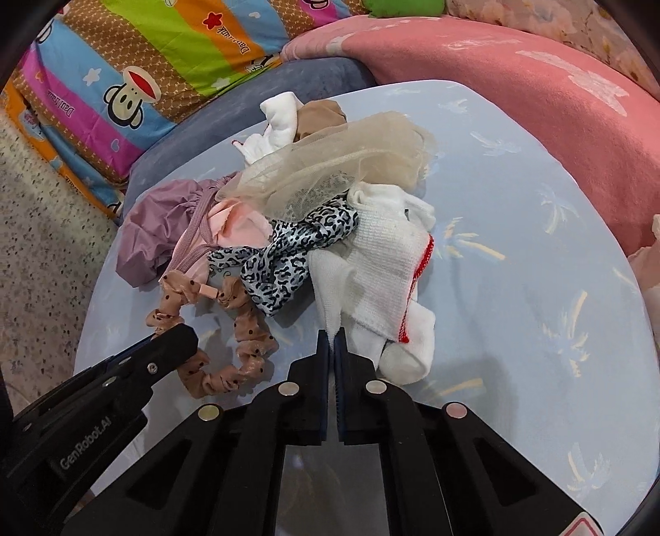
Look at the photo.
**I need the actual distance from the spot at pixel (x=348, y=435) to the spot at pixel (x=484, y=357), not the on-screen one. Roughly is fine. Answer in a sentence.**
It comes to 0.08 m.

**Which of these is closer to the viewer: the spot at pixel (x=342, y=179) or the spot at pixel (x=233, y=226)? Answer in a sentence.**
I'd say the spot at pixel (x=342, y=179).

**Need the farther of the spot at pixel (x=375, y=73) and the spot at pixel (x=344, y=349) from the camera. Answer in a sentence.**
That would be the spot at pixel (x=375, y=73).

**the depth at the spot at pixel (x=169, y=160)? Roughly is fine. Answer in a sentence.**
That's 0.45 m.

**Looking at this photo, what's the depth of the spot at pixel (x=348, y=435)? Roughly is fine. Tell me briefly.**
0.06 m.

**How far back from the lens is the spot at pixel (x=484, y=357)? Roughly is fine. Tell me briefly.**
Close to 0.11 m.

